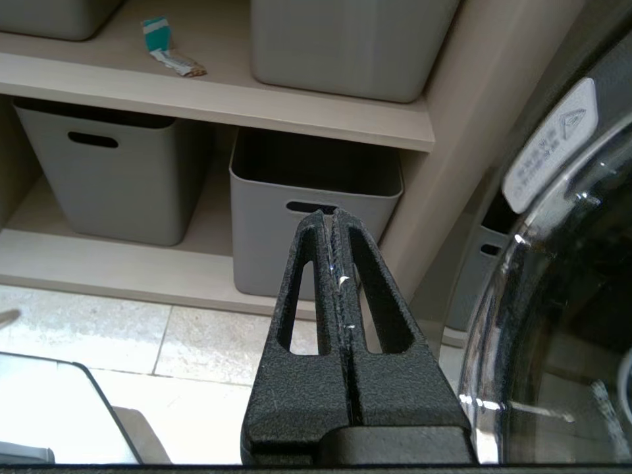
Query: I want to know how far pixel column 176, row 260 is from the camera. Reply in plain English.
Result: About 872 mm.
Query: Depth to pixel column 100, row 53, please. Reply in plain English.
Result: 573 mm, roughly.
Query: Which one is less deep in the scene, pixel column 2, row 78 or pixel column 600, row 158? Reply in plain English.
Result: Pixel column 600, row 158 is the nearer one.
Query: Pixel column 208, row 87 or pixel column 166, row 261: which one is farther away from the camera? Reply in plain English.
Result: Pixel column 166, row 261, I'd say.
